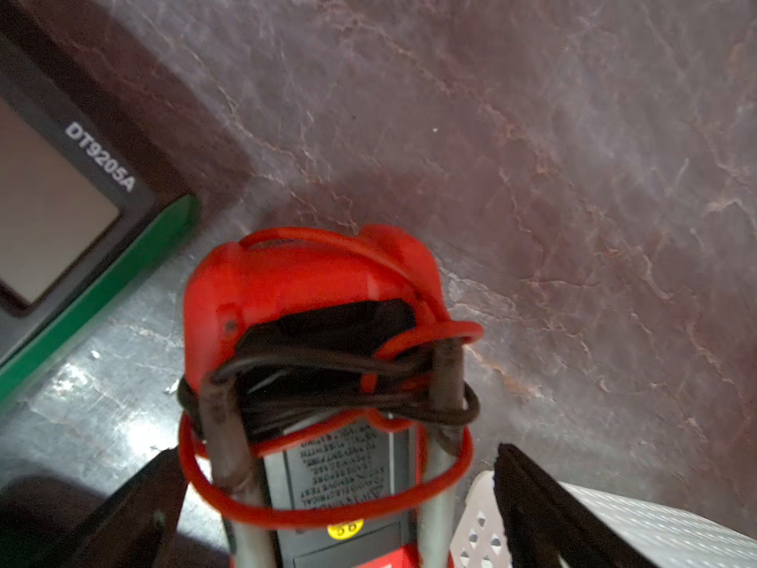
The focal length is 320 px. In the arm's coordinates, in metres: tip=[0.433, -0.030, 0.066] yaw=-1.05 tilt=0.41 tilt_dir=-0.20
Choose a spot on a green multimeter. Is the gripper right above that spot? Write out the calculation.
Green multimeter: pixel (39, 206)
Going straight down, the gripper lands at: (338, 462)
Gap right in the picture ~ -0.076 m
Gap up in the picture ~ 0.070 m
Picture right, in the arm's axes = (cos(yaw), sin(yaw)) = (cos(-1.05), sin(-1.05)) = (0.498, -0.867)
Picture up, in the arm's axes = (-sin(yaw), cos(yaw)) = (0.867, 0.498)
Move = gap right * picture right + gap up * picture up = -0.076 * (0.498, -0.867) + 0.070 * (0.867, 0.498) = (0.023, 0.101) m
New position = tip + move = (0.433, -0.030) + (0.023, 0.101) = (0.456, 0.071) m
Distance to move = sqrt(0.023**2 + 0.101**2) = 0.104 m
Lined up (within 0.02 m)? 0.104 >= 0.02, so no
